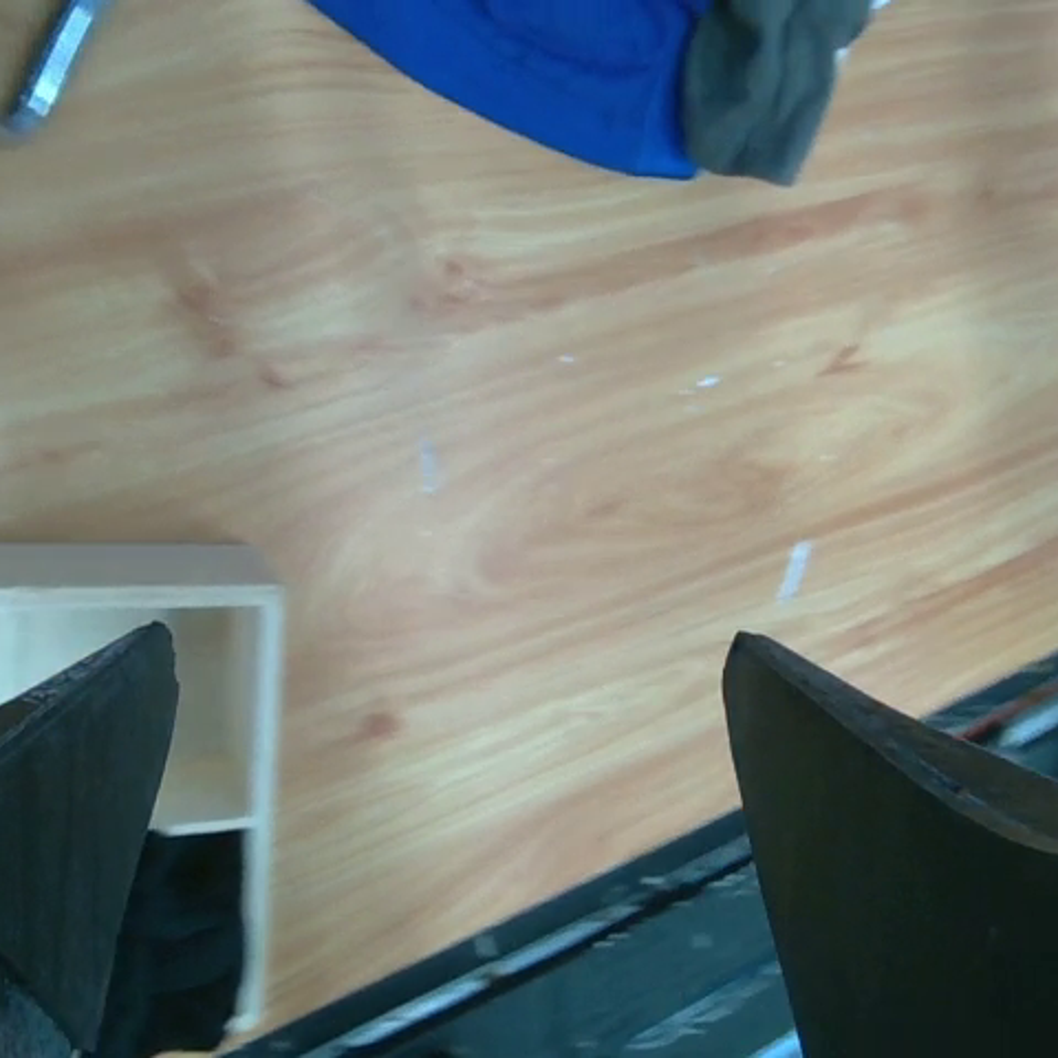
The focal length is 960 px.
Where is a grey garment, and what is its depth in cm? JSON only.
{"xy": [754, 115], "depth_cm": 33.7}
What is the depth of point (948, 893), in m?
0.083
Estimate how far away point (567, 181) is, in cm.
35.9
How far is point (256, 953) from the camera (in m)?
0.318
